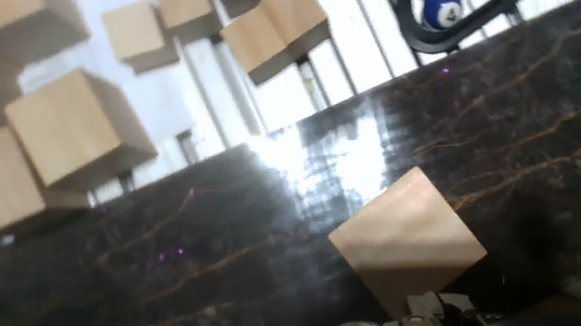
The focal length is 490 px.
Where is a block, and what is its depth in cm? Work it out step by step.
Pixel: (74, 120)
Edge pixels: (30, 158), (128, 104)
Size in the image = √((128 − 30)² + (158 − 104)²) = 112 px
Physical size ≈ 6.4 cm
Depth = focal length × physical size ÷ size in the image = 490 × 6.4 ÷ 112 = 28.0 cm
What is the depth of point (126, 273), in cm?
30.9
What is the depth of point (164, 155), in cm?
31.6
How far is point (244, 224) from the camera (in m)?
0.311
